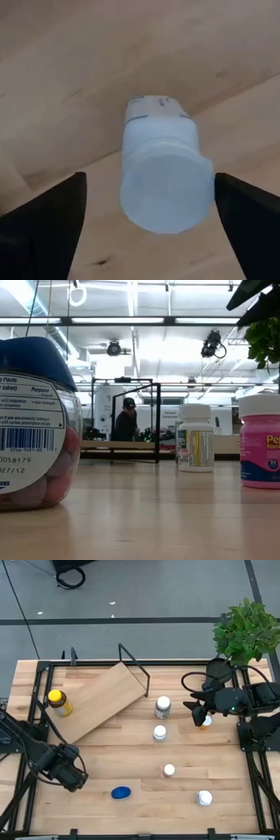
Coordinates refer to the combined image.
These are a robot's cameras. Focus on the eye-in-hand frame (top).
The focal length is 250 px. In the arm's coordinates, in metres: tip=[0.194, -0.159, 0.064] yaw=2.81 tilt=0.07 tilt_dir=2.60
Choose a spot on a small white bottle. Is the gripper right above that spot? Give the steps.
Small white bottle: pixel (163, 175)
Spot straight below the gripper: (153, 185)
Error right in the picture ~ 0.003 m
Error up in the picture ~ 0.009 m
Picture right, in the arm's axes = (cos(yaw), sin(yaw)) = (cos(2.81), sin(2.81)) = (-0.946, 0.326)
Picture up, in the arm's axes = (-sin(yaw), cos(yaw)) = (-0.326, -0.946)
Move = error right * picture right + error up * picture up = 0.003 * (-0.946, 0.326) + 0.009 * (-0.326, -0.946) = (-0.006, -0.008) m
Target = tip + move = (0.194, -0.159) + (-0.006, -0.008) = (0.188, -0.167) m
Length of the move = sqrt((-0.006)**2 + (-0.008)**2) = 0.010 m
Lined up (within 0.02 m)? 0.010 < 0.02, so yes
